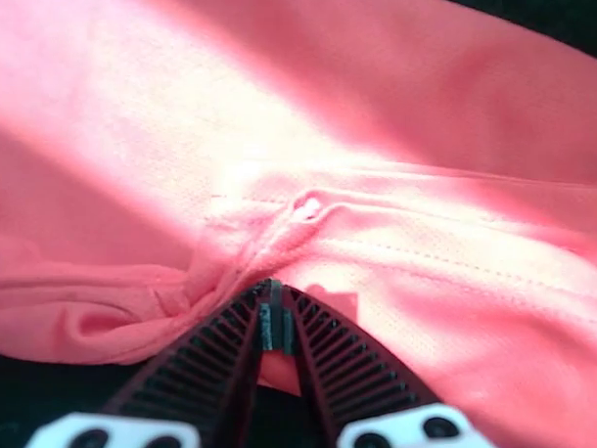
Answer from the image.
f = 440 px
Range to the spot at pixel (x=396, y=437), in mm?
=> 74 mm
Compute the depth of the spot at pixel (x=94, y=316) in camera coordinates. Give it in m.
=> 0.134 m
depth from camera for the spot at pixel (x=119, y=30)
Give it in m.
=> 0.132 m
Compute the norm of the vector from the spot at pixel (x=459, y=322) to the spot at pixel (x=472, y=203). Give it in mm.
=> 34 mm
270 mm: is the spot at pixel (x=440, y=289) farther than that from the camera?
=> No
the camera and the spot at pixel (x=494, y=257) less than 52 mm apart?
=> No
